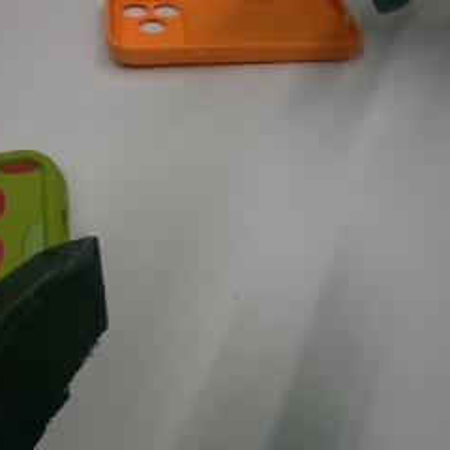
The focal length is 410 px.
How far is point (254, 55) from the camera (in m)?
0.237
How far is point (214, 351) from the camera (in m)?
0.146
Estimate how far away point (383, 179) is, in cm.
20.1
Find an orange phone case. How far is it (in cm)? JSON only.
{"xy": [162, 32], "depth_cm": 24.9}
